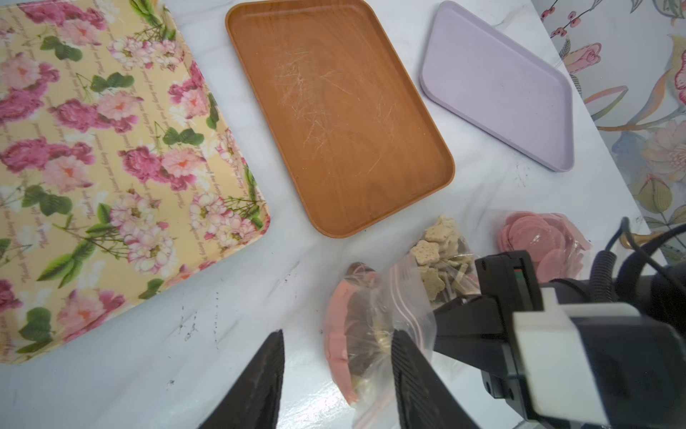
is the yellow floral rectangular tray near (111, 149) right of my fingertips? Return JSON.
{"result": false}
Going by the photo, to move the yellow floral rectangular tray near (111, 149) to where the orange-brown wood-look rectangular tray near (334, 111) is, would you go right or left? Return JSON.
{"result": "right"}
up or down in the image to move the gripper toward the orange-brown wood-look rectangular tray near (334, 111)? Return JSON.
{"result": "up"}
